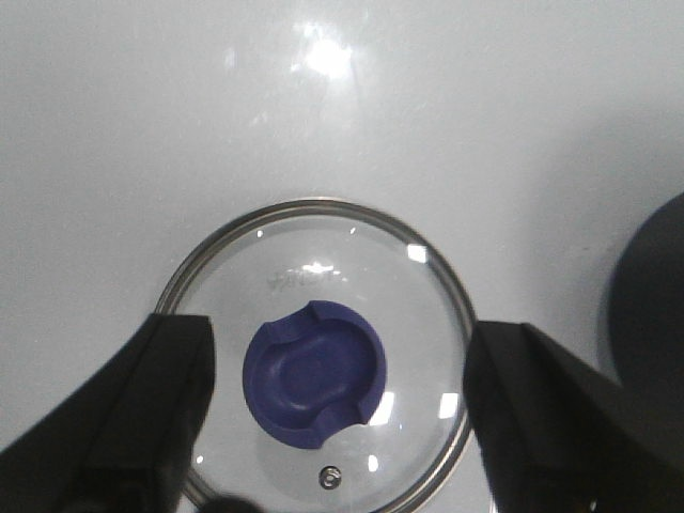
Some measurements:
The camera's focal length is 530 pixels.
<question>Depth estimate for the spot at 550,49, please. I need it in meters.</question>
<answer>I'd estimate 0.296 meters.</answer>
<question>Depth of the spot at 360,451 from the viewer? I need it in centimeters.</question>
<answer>The spot at 360,451 sits about 26.6 centimeters away.</answer>
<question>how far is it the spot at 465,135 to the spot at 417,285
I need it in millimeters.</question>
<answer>Estimated: 87 millimeters.</answer>
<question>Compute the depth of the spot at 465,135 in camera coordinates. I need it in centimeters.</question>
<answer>The depth is 28.9 centimeters.</answer>
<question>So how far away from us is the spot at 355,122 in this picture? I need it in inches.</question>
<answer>Around 11.3 inches.</answer>
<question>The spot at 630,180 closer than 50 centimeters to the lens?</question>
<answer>Yep</answer>
